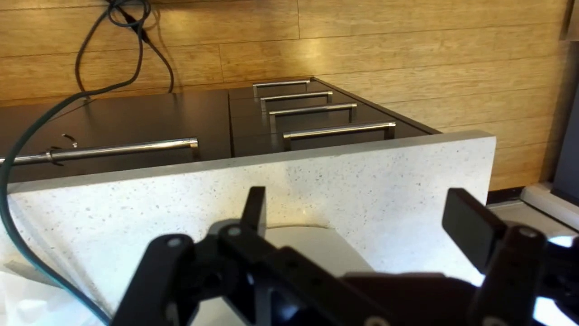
### What's the z-distance of the point at (468, 296) from the camera? In centimetres, please. Roughly is fine. Write numbers in words.
nine centimetres

### Please report the distance between the lens and the point at (342, 200). In centimetres, please. Roughly is fine. Write numbers in words.
forty-four centimetres

### How far back from the lens is the point at (463, 176)? In centimetres, please. Roughly is fine. Write numbers in words.
forty-seven centimetres

### Give the depth of the point at (526, 163) relative to the camera. In centimetres, please. Roughly is fine. Write numbers in words.
one hundred sixty-five centimetres

### At what distance from the camera does the point at (44, 226) appear? In centimetres, please. Roughly is fine. Write numbers in words.
thirty-eight centimetres

### Between the point at (292, 143) and the point at (477, 93), which is further from where the shot was taken?
the point at (477, 93)

### Roughly how far is the point at (44, 226) from the point at (463, 176) in the actual scene? In centimetres, please. Roughly is fine. Write numbers in words.
fifty-three centimetres

